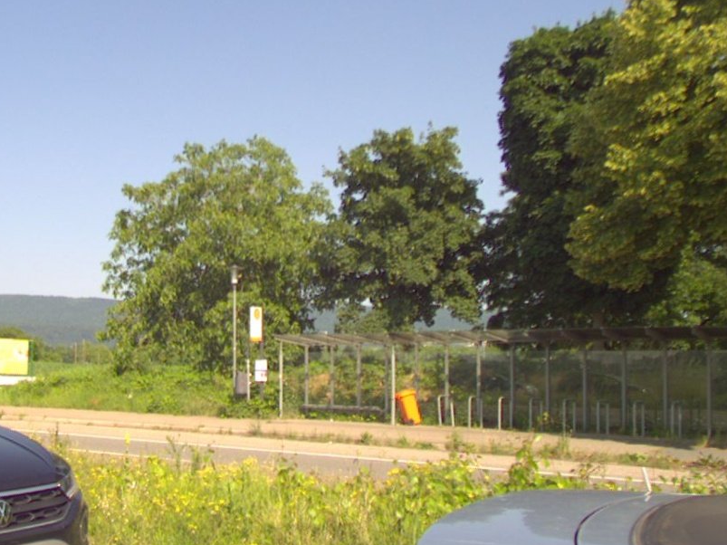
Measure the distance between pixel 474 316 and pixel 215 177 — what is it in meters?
10.5

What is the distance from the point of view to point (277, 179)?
35702mm

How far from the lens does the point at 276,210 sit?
1367 inches

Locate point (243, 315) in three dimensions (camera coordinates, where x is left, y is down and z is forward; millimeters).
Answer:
(4385, 1497, 32887)

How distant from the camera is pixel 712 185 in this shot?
20561 millimetres

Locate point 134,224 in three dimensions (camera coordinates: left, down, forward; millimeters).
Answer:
(9643, -2076, 37544)

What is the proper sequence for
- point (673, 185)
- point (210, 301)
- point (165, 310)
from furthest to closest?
1. point (210, 301)
2. point (165, 310)
3. point (673, 185)

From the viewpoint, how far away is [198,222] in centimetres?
3425

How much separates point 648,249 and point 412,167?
11.7 meters

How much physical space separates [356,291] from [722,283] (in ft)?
42.4

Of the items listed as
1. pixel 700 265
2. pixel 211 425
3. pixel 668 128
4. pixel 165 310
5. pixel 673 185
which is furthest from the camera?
pixel 700 265

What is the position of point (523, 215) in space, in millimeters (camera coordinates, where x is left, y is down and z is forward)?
(-5119, -1807, 32119)

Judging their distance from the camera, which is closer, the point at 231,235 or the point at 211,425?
the point at 211,425

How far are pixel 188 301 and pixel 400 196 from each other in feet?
29.1

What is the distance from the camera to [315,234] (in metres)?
33.0

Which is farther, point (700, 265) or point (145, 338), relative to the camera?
point (700, 265)

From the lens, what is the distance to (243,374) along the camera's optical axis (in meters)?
32.1

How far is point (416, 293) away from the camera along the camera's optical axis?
115 feet

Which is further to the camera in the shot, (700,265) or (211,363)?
(700,265)

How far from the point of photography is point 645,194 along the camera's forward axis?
67.8ft

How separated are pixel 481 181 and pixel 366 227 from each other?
14.4 ft

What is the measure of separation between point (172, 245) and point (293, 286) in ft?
17.4

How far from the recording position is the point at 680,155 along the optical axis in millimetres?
20457
